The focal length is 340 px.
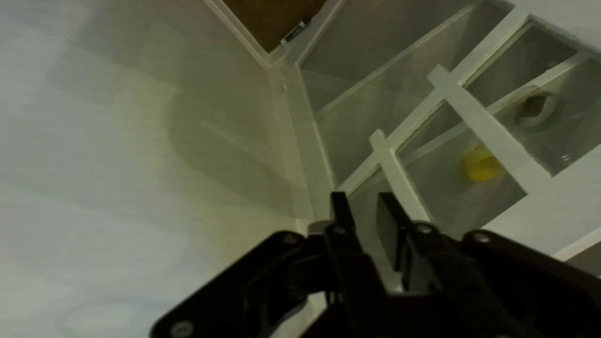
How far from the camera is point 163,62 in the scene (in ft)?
1.84

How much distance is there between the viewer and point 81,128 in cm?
34.8

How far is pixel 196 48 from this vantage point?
2.322ft

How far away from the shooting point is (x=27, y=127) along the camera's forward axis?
0.30 metres

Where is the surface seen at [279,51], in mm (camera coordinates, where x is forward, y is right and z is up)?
(1114, -77, 386)

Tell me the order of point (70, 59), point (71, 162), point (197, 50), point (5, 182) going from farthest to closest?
1. point (197, 50)
2. point (70, 59)
3. point (71, 162)
4. point (5, 182)

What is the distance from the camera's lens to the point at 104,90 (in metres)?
0.41

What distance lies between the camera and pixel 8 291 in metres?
0.22

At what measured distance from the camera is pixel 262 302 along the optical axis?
3.96 inches

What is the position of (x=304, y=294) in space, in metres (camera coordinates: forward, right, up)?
(0.122, 0.001, -0.044)

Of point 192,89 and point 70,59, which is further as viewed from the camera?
point 192,89

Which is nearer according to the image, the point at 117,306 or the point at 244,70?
the point at 117,306

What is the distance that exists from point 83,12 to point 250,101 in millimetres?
393

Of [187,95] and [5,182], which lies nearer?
[5,182]

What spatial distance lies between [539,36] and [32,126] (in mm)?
556

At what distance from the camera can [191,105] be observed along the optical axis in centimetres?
56.3

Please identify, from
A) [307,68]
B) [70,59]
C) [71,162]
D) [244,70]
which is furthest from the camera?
[307,68]

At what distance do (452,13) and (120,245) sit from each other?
0.79 m

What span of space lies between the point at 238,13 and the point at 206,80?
460mm

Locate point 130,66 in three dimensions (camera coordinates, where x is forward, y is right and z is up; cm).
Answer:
(47.7, -23.9, 14.5)

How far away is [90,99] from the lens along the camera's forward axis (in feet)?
1.24

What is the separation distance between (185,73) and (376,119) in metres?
0.47

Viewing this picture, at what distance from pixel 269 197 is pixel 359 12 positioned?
705 mm
